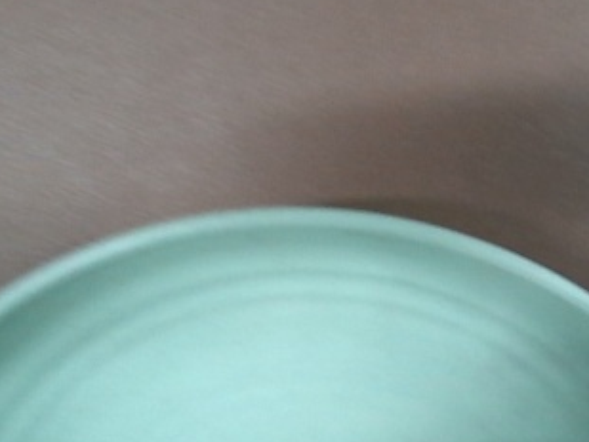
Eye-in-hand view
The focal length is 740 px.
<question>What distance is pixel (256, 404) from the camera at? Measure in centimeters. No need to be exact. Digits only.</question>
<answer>16</answer>
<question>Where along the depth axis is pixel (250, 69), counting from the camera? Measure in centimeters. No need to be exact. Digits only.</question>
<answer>16</answer>
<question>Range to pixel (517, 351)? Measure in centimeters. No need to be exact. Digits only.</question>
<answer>15</answer>
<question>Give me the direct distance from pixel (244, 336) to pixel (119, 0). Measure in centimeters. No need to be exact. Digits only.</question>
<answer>7</answer>
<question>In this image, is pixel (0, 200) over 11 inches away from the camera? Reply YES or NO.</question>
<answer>NO</answer>
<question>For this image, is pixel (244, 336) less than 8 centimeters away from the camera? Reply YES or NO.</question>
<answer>NO</answer>
